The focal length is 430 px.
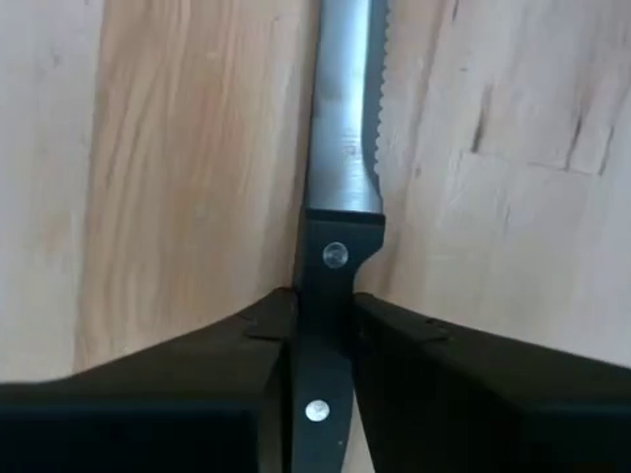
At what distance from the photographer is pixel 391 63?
0.339 ft

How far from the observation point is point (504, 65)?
0.356 ft

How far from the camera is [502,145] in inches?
4.41

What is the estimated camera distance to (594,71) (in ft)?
0.37

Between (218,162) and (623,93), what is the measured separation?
0.344ft

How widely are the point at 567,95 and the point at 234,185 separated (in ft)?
0.29

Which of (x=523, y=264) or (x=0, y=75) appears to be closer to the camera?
(x=0, y=75)

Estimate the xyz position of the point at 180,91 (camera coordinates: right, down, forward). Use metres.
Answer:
(-0.031, -0.033, 0.095)

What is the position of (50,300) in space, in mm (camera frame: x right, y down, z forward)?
(-64, 15, 98)

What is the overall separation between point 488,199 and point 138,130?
3.48 inches

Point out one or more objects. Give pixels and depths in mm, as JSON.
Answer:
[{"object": "black-handled serrated knife", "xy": [341, 171], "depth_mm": 98}]

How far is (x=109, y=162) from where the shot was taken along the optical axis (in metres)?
0.10

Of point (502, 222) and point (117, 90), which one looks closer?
point (117, 90)

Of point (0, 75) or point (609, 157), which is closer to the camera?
point (0, 75)

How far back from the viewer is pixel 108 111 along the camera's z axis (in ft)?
0.31

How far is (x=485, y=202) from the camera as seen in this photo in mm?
114

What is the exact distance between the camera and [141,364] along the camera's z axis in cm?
4.6

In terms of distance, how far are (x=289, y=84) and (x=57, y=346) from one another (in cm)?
8.5
